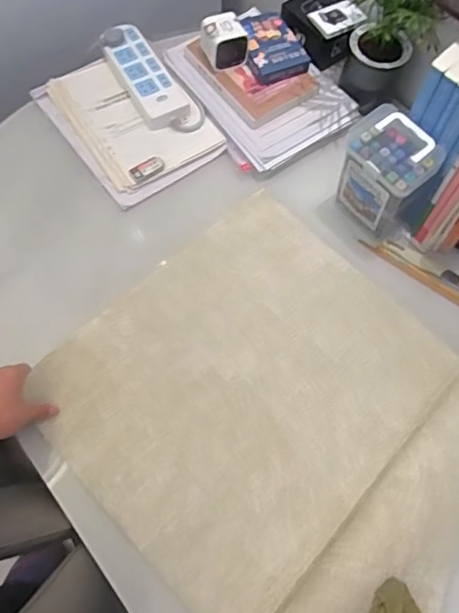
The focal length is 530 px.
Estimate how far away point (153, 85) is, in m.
0.92
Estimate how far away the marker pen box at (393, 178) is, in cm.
79.7
